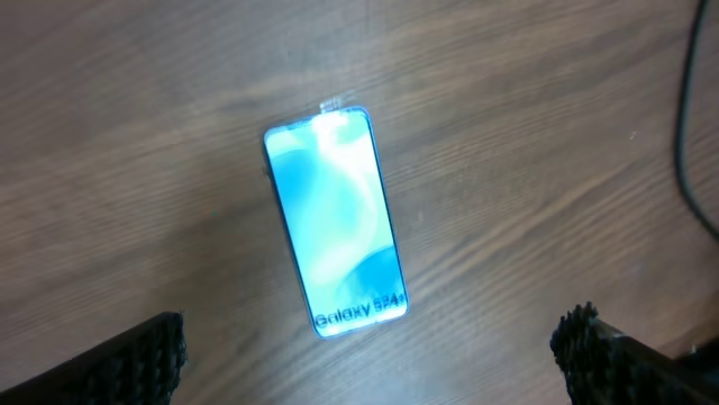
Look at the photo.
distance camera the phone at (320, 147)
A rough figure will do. Somewhere near 25 centimetres.
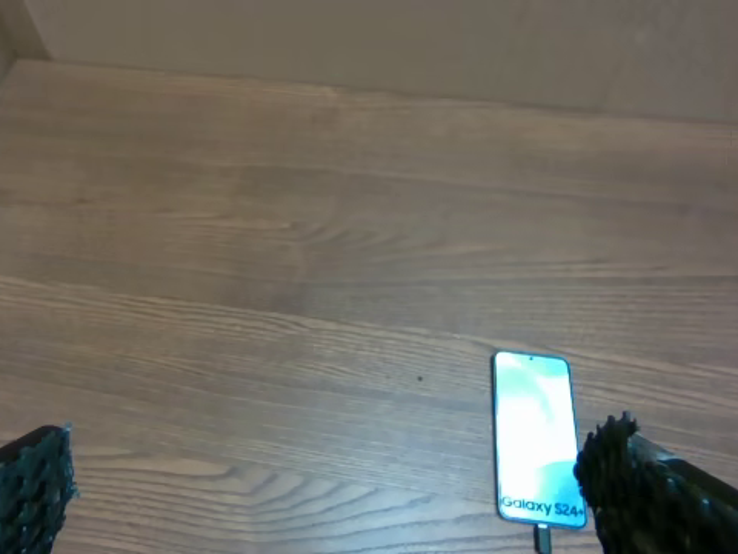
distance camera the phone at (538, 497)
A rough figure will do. Somewhere near 44 centimetres.
